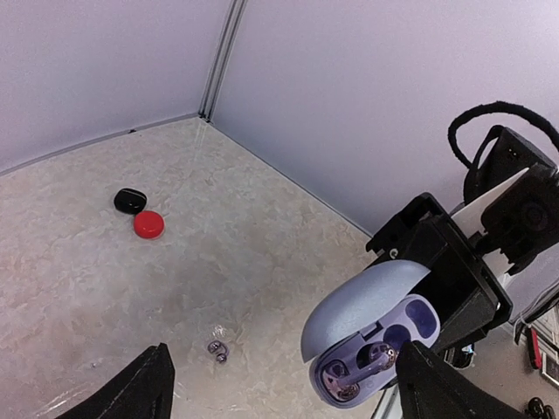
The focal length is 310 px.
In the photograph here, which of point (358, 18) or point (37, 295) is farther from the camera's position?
point (358, 18)

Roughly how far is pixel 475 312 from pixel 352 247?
1.546 ft

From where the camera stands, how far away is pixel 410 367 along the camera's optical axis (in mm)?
83

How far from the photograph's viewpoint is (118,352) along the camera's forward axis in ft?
0.987

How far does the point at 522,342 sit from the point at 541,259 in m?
0.212

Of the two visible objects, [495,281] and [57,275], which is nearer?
[495,281]

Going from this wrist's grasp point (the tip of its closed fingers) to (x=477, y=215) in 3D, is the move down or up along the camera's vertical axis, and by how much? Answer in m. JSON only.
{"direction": "up", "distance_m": 0.048}

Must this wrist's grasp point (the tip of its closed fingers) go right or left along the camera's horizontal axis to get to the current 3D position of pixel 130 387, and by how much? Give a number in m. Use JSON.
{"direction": "left", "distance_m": 0.041}

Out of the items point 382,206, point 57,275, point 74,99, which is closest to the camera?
point 57,275

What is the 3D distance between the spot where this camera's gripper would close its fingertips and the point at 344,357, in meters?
0.028

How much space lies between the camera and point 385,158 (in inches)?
25.51

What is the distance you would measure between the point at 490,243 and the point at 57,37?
0.653 metres

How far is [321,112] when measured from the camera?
2.265 feet

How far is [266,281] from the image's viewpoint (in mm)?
465

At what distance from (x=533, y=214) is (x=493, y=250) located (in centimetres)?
4.4

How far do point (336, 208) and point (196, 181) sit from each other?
0.355 m

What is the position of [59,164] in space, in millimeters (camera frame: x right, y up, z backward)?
(-423, 87, -482)

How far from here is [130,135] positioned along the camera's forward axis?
0.629m

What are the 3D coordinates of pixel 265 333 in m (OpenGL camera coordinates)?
(-0.020, -0.167, -0.395)

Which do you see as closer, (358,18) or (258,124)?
(358,18)

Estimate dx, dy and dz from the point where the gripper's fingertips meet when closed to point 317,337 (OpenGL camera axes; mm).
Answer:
(12, 5, -11)

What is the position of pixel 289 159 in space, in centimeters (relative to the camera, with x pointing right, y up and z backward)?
(2.3, 13.1, -78.8)

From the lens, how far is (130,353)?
1.005 ft

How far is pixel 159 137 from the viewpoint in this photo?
66.2 cm

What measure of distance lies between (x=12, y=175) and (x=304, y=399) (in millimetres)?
605

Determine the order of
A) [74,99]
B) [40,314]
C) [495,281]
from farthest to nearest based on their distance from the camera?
1. [74,99]
2. [40,314]
3. [495,281]

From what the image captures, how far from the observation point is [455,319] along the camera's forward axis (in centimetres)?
12.9
